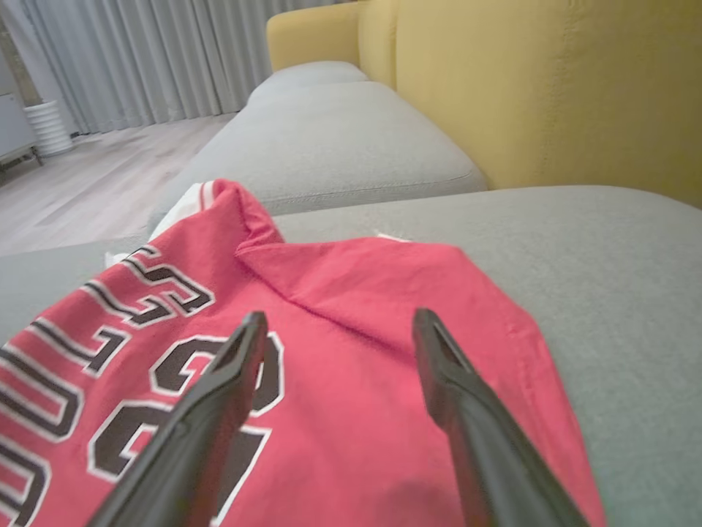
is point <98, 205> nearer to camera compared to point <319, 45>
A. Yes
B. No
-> A.
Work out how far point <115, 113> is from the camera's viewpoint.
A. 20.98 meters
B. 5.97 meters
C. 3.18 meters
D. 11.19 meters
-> C.
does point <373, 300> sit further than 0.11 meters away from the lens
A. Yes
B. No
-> A.
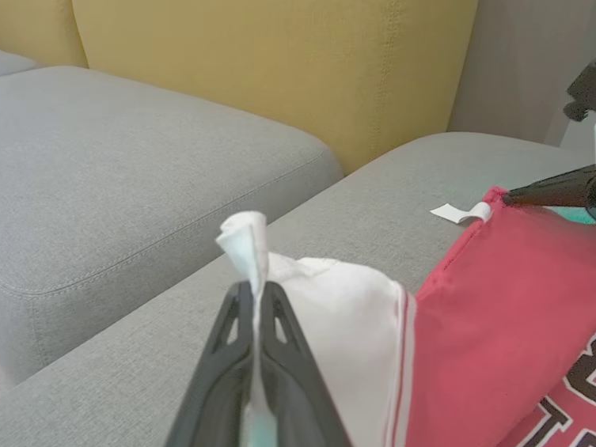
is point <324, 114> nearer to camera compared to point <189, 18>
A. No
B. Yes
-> B.
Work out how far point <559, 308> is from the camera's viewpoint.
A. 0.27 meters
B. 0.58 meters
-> A.
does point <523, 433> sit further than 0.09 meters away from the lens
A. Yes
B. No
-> A.
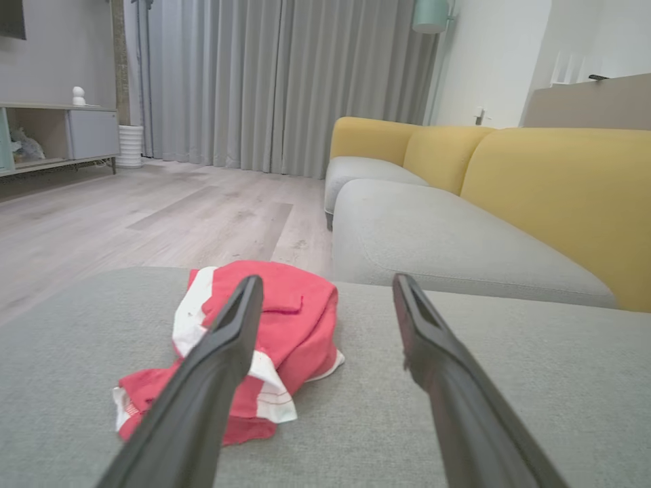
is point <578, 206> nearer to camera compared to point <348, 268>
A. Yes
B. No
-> B.
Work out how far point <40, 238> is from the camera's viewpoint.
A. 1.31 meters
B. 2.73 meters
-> A.
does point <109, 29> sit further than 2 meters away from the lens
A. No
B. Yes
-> B.
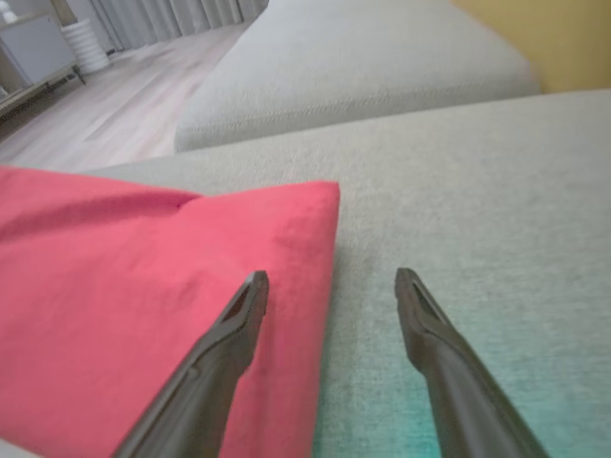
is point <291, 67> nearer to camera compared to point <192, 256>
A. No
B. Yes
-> A.
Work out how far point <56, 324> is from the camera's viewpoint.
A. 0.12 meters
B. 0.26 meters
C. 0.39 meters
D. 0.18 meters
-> A.
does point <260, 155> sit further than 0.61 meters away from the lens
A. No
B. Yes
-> A.
